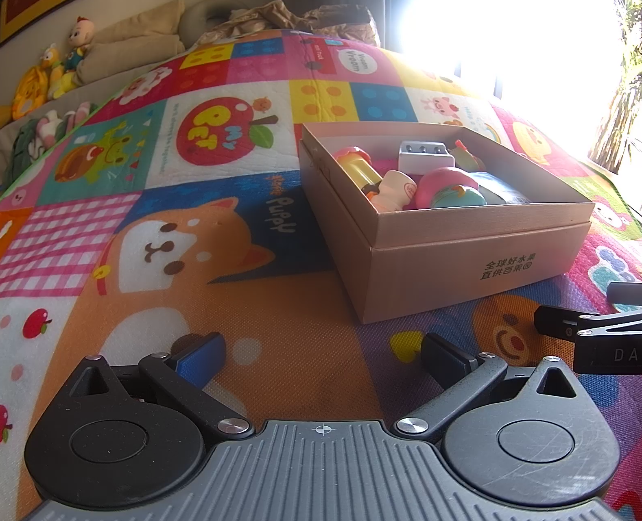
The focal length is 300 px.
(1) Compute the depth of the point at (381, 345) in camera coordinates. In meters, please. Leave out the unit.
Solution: 0.154
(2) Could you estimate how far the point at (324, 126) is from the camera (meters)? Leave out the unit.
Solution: 0.278
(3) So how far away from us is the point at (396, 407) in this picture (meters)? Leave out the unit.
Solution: 0.125
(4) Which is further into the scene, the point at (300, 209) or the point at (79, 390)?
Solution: point at (300, 209)
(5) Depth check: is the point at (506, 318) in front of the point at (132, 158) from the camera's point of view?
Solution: yep
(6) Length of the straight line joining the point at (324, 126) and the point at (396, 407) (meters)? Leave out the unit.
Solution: 0.252
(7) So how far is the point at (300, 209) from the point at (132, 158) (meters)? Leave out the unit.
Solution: 0.274
